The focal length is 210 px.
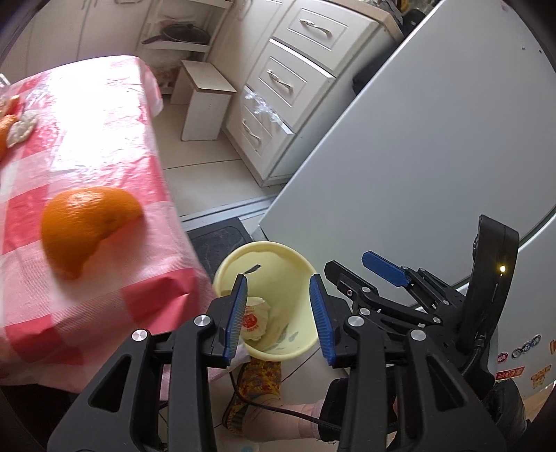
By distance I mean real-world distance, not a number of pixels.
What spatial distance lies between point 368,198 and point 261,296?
13.94 inches

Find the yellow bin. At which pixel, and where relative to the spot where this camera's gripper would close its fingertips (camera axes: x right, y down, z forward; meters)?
[299,275], offset (0.048, 0.069, 0.310)

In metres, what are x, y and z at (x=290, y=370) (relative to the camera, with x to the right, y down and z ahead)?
(0.041, 0.425, 0.527)

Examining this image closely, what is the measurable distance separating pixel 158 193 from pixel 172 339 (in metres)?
0.120

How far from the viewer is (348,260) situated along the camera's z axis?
0.441 m

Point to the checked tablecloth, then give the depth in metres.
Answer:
(122, 146), 0.157 metres

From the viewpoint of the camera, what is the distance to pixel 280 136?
2.159 feet

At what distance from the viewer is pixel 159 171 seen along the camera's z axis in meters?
0.164

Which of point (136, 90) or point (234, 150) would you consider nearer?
point (136, 90)

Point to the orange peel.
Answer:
[87, 226]

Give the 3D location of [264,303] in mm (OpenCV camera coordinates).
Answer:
(-30, 195, 512)

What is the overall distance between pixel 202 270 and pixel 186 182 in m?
0.658

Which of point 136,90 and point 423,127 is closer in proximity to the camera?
point 136,90

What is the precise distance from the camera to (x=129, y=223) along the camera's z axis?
0.125 meters

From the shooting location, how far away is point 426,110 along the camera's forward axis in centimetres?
24.5

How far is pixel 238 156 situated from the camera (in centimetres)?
91.7

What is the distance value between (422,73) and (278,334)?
0.615 metres

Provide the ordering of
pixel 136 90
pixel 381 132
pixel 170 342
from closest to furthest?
pixel 170 342
pixel 136 90
pixel 381 132

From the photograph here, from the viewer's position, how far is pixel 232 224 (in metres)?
0.713

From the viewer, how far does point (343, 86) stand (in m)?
0.502
